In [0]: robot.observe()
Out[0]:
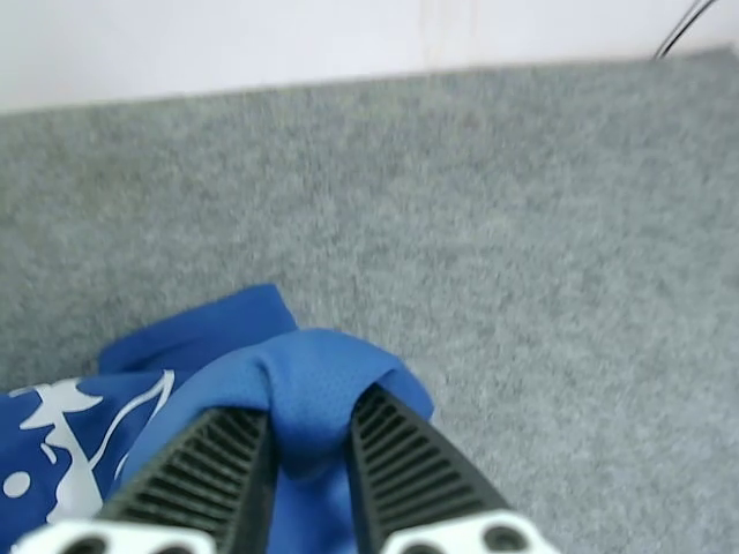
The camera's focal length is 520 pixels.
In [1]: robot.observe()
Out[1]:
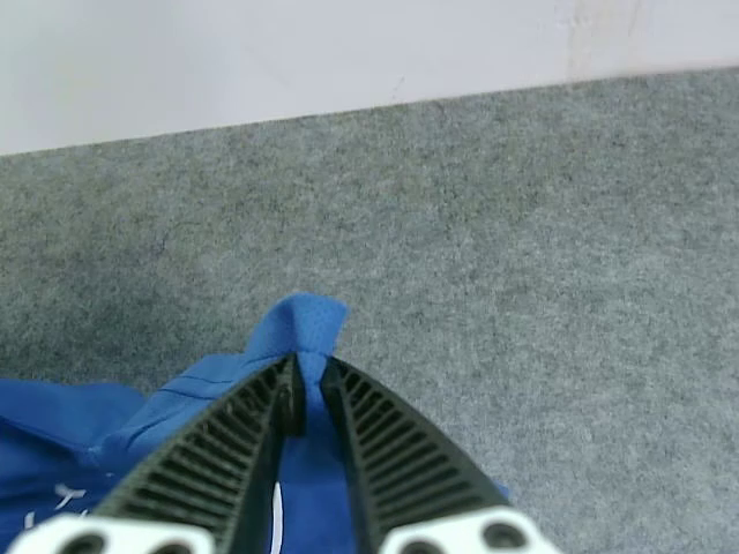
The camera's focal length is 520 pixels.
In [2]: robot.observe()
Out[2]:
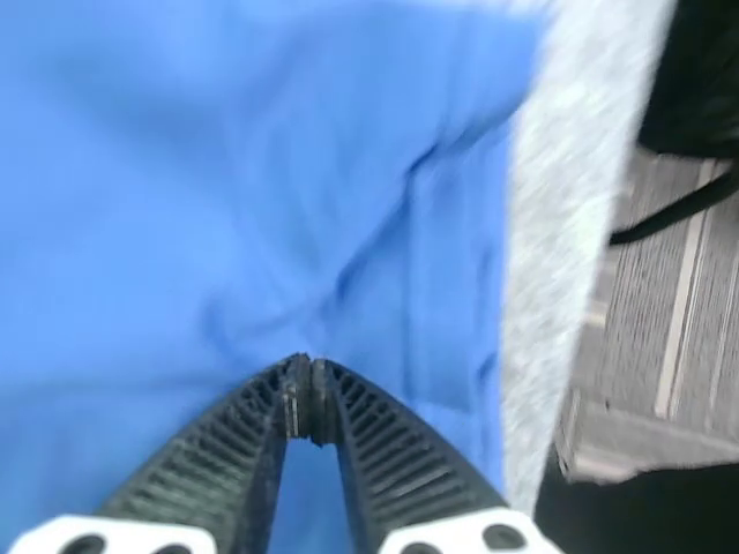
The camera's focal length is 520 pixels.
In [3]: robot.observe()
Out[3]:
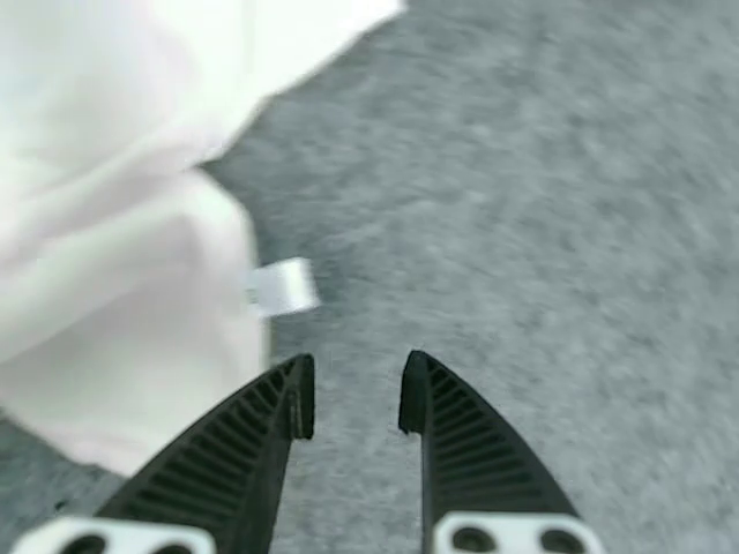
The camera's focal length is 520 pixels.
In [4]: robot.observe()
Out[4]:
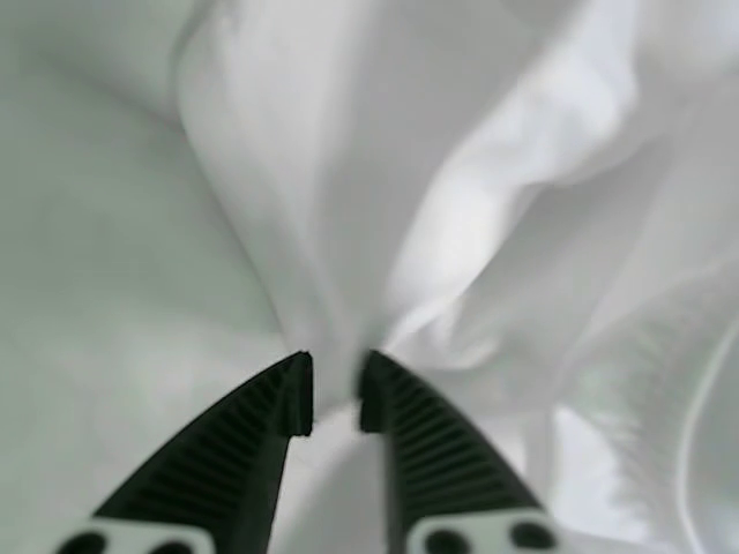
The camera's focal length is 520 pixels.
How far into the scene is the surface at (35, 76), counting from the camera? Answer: Roughly 13.1cm
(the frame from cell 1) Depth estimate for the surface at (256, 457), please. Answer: Roughly 9.6cm
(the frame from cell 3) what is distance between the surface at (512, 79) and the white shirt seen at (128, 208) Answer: Roughly 12.2cm
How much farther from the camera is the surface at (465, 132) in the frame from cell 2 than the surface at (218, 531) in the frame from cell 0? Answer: 6.7cm
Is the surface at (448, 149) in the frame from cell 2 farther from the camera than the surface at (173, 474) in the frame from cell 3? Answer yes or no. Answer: Yes
